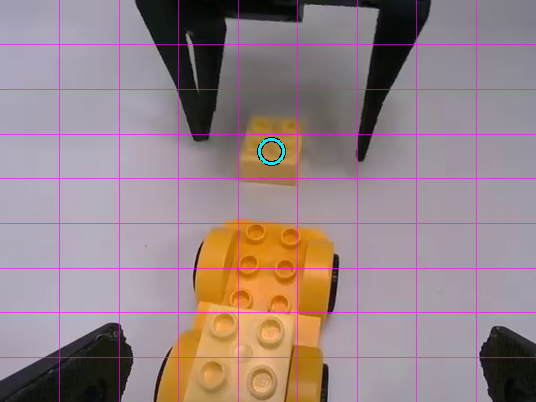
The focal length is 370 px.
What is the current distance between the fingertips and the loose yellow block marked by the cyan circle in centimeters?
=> 12.7 cm
